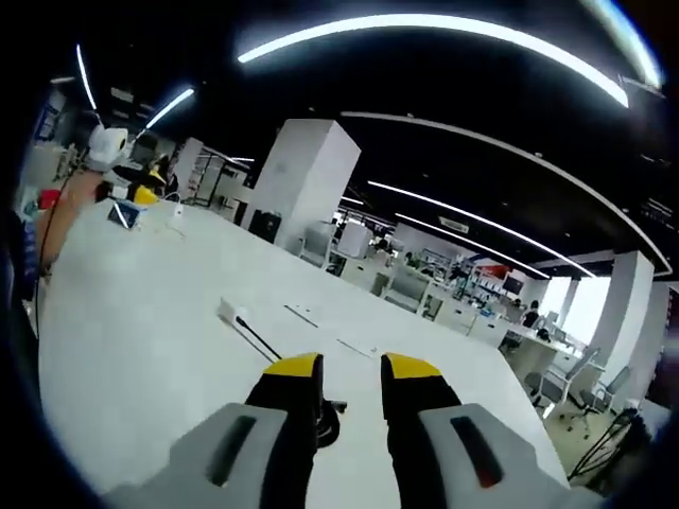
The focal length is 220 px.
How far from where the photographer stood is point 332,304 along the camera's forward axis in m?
0.737

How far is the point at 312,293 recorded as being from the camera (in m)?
0.774

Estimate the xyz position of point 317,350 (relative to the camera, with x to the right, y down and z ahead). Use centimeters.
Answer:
(-6.9, 18.4, 41.8)

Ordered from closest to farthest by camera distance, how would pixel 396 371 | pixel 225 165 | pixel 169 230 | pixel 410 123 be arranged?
pixel 396 371, pixel 169 230, pixel 410 123, pixel 225 165

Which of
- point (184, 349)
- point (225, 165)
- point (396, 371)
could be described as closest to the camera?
point (396, 371)

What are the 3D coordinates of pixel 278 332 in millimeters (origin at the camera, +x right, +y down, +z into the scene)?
(-151, 151, 422)

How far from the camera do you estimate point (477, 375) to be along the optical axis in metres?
0.517

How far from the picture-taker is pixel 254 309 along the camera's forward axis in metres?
0.472

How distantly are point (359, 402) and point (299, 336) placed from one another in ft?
0.652

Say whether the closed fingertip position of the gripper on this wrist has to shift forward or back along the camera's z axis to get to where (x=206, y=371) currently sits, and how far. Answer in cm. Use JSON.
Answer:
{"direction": "forward", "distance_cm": 9.6}

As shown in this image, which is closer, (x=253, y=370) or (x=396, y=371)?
(x=396, y=371)

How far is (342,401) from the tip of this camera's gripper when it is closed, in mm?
227

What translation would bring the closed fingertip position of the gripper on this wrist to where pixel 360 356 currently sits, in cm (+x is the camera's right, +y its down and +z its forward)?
(0.6, 15.9, 32.8)

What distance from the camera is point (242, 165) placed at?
606.5 cm

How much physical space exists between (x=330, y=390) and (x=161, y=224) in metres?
0.989

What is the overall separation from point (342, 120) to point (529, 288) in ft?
18.761

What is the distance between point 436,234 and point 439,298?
275.9 cm

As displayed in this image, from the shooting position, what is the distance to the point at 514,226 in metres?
3.955

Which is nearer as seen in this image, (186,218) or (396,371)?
(396,371)

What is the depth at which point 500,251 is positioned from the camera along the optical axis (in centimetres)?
433.9

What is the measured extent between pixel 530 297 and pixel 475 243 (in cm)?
222.7

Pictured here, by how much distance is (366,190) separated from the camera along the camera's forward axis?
532.3 cm

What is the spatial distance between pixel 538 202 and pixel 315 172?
11.828 feet

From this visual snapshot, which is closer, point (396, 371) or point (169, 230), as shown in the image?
point (396, 371)

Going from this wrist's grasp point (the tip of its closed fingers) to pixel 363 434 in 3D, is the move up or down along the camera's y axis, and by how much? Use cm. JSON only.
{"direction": "down", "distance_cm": 17.7}

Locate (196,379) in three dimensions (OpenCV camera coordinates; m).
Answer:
(-0.197, 0.153, 0.201)

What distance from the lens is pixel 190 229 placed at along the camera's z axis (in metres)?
0.874
